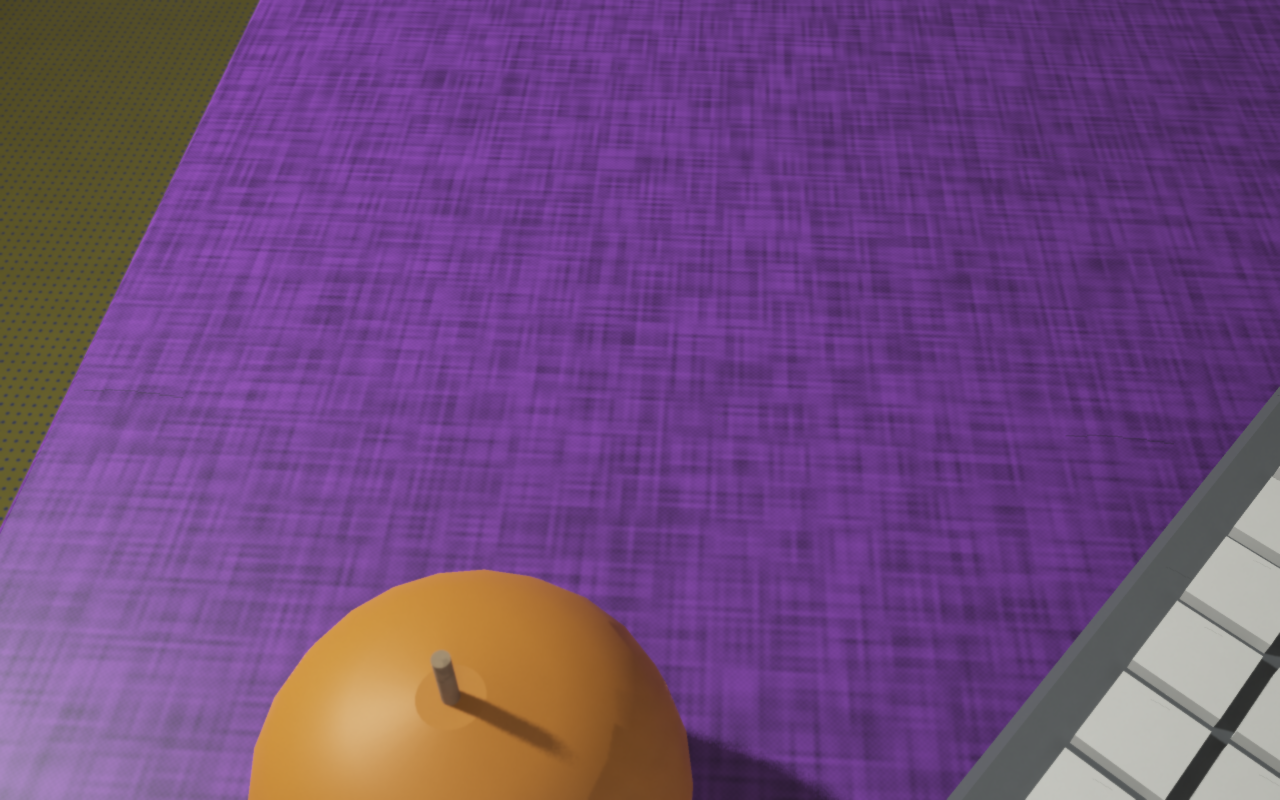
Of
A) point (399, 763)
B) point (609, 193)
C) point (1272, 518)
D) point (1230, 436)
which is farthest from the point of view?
point (609, 193)

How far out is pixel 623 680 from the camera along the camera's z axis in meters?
0.166

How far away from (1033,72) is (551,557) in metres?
0.211

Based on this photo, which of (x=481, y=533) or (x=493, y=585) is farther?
(x=481, y=533)

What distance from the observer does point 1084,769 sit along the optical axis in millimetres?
193

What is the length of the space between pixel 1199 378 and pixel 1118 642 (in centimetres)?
8.6

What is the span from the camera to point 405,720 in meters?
0.154

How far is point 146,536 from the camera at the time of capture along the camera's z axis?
0.798ft

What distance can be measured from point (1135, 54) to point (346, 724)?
1.002ft

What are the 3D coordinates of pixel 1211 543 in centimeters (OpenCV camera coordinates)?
(10.7, 2.7, 22.5)

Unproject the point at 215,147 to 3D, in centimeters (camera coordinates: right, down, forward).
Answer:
(-11.5, -6.9, 32.5)

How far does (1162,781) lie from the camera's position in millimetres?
192

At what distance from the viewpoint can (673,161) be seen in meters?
0.321

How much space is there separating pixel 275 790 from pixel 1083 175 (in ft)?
0.835

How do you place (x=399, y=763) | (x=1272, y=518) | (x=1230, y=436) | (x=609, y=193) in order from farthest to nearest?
(x=609, y=193)
(x=1230, y=436)
(x=1272, y=518)
(x=399, y=763)

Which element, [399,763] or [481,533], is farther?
[481,533]

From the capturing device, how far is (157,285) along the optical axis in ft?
0.953

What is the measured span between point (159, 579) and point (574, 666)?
0.114m

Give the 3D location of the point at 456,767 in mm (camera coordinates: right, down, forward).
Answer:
(-23, 46, 150)

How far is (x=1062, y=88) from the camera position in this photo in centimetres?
34.1

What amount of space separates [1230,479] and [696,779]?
0.393 ft

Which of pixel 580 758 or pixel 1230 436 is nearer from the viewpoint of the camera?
pixel 580 758

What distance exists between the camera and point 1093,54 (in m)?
0.352
